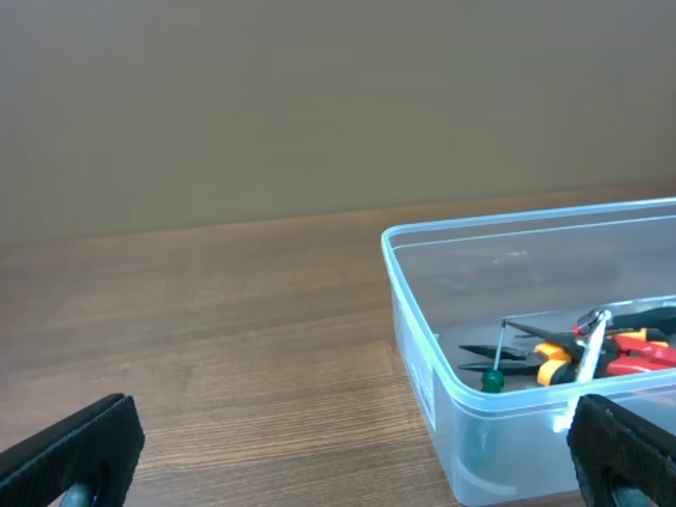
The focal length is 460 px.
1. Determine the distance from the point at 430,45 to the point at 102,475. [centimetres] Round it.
Best guess: 57 cm.
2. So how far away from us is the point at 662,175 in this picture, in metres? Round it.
0.66 m, roughly.
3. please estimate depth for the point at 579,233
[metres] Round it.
About 0.37 m.
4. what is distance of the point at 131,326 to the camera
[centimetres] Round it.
The point at 131,326 sits about 43 cm away.
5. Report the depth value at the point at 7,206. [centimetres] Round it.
Maybe 58 cm.
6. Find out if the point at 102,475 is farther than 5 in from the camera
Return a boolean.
false
